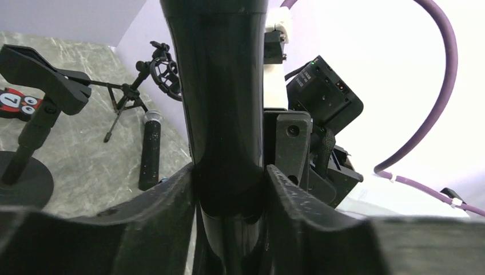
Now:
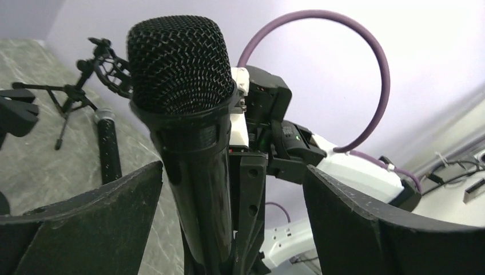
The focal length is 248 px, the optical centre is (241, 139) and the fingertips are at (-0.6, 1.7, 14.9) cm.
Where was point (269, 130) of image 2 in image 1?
[318, 136]
